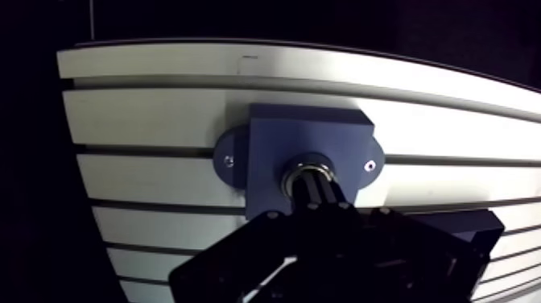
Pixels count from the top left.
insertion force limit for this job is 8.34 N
Q: If I'm looking through this camera, how far away is the blue housing near (x=310, y=129) in inches? Leave out the unit.
A: 6.9
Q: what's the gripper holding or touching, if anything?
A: looks like a dark cylindrical piece, at the ringed hole in the blue block
Q: what depth is the spot near (x=299, y=168) at
(Unit: inches) Leave out the unit.
A: 7.0
Q: Looking at this photo, would you say the spot at pixel (x=443, y=161) is nearer to the camera than the spot at pixel (x=258, y=63)?
A: no
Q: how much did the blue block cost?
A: can't tell from the photo
Q: Give me the depth of the spot at pixel (x=92, y=127). (Unit: inches) Leave out the unit.
A: 7.6
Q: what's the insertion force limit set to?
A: 8.34 N
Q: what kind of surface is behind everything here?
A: pale panel with dark parallel slots
